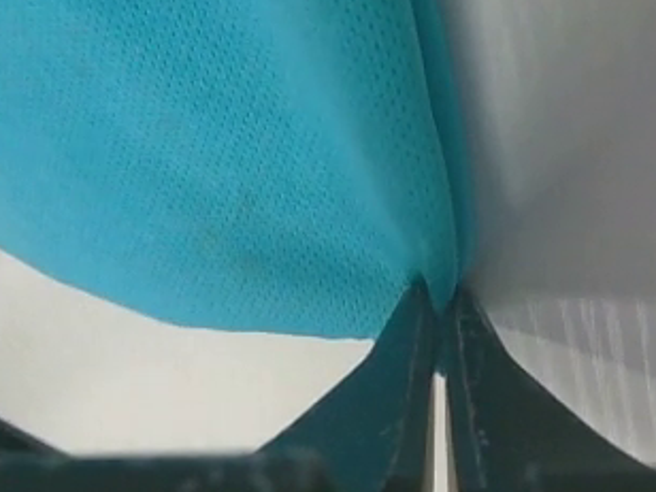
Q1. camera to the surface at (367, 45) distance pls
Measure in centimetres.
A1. 12.0 cm.

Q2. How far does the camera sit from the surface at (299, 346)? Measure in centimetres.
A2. 20.5 cm.

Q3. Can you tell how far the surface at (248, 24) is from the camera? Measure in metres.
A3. 0.133 m.

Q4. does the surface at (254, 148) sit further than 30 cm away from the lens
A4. No.

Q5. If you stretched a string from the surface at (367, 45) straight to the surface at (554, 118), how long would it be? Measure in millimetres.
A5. 29 mm.

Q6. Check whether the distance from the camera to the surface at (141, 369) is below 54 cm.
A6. Yes.

